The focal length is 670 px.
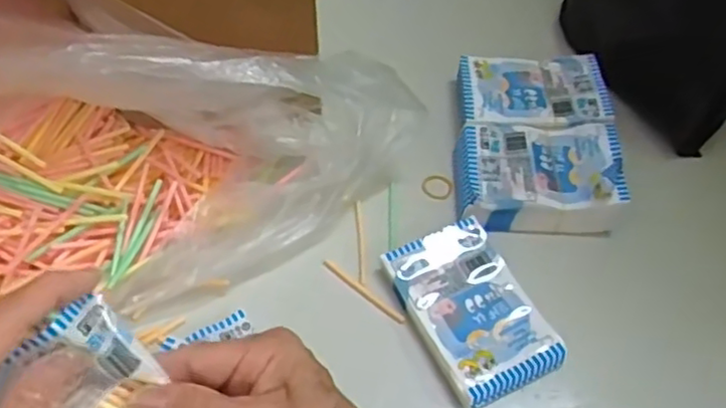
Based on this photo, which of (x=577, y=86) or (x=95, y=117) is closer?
(x=95, y=117)

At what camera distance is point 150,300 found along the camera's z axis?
0.40m

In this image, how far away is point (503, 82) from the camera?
50.2 cm

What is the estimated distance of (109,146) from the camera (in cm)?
43.4

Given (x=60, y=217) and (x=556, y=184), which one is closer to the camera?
(x=60, y=217)

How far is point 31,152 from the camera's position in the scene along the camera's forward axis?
0.42 m

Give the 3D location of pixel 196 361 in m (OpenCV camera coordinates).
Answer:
(-0.075, 0.071, 0.302)

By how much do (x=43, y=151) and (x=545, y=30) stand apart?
15.70 inches

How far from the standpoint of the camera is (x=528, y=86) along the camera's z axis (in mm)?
502

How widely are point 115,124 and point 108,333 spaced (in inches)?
7.67

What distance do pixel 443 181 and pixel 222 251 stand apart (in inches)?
6.47

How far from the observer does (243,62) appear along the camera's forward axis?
1.189 feet

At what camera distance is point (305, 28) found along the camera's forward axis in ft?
1.34

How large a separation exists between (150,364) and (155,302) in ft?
0.38

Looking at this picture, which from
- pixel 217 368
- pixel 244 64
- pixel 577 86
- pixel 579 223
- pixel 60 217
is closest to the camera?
pixel 217 368

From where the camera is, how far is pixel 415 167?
1.590 feet

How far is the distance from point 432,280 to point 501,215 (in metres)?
0.07

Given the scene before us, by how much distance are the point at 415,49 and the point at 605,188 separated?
20.4 centimetres

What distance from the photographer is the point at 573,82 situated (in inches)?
19.72

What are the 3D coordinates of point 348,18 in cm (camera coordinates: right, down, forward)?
(-1.3, -16.0, 57.9)

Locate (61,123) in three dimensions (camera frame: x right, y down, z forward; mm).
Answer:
(-194, -52, 432)

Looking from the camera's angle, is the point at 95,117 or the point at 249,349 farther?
the point at 95,117

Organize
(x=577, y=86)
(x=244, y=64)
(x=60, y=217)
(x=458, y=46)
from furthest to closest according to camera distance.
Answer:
(x=458, y=46)
(x=577, y=86)
(x=60, y=217)
(x=244, y=64)
